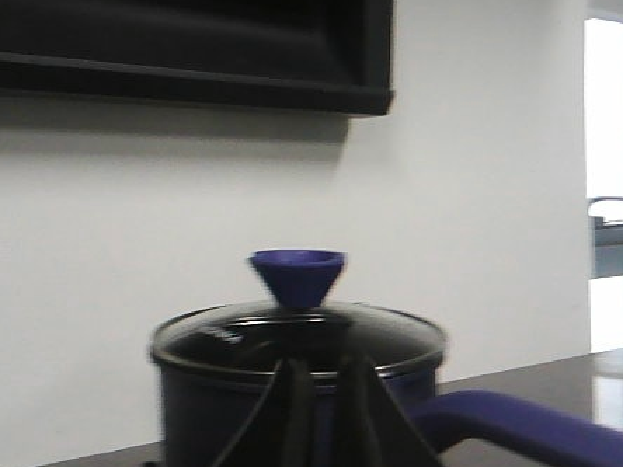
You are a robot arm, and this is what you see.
[request] For the point at column 459, row 160 and the point at column 41, row 356, how much farther from the camera is the first?
[reply] 20.6 cm
[request] What's the additional depth of the point at column 556, row 269 compared with the point at column 230, row 271?
[reply] 22.4 cm
[request] Please tell me whether the point at column 369, row 418 or the point at column 170, row 288 is farther from the camera.
[reply] the point at column 170, row 288
[request] What's the camera depth reading for the point at column 96, row 218?
[reply] 58.6 cm
